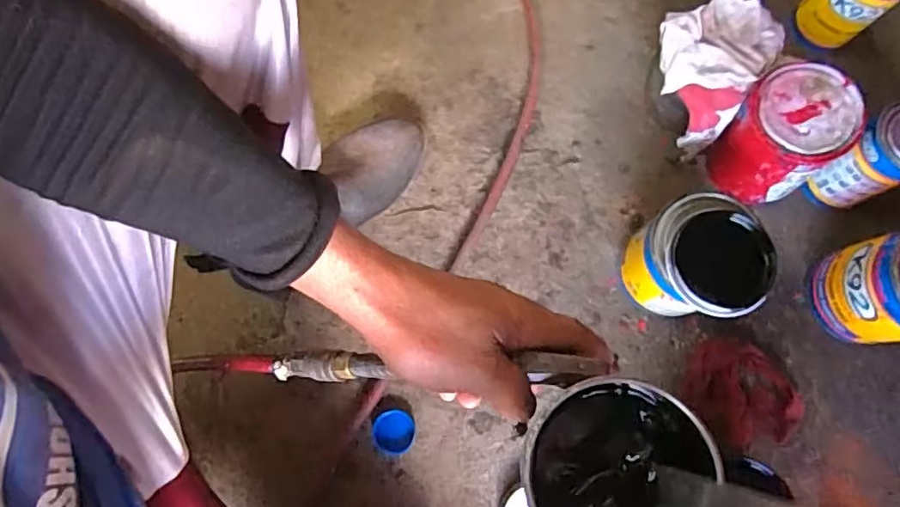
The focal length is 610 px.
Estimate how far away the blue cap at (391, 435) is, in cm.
65.4
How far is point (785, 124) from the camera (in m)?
0.59
